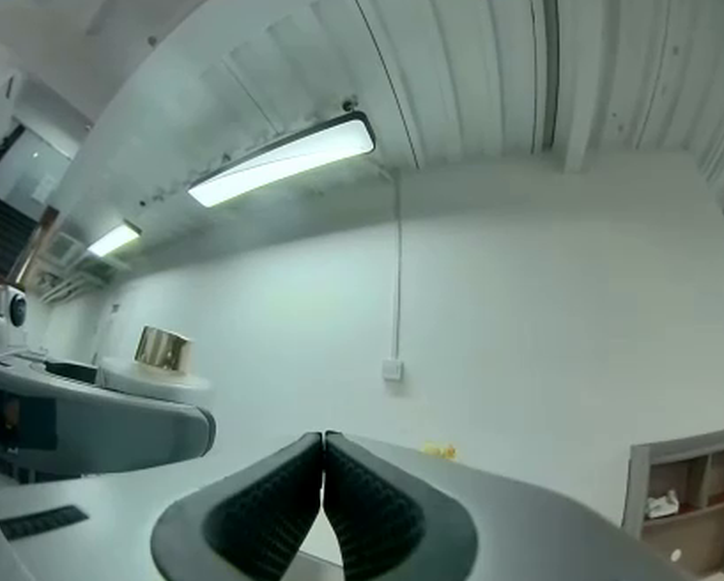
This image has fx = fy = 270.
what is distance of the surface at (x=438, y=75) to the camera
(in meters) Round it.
About 1.04m.
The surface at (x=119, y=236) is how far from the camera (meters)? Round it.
That's 1.62m.
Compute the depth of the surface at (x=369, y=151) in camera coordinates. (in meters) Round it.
The camera is 1.05m from the surface at (x=369, y=151).
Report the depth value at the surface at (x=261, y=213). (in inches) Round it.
I'd estimate 73in.
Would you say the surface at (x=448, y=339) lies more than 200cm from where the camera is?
no
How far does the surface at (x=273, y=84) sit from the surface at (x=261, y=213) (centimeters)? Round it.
Just about 95cm.
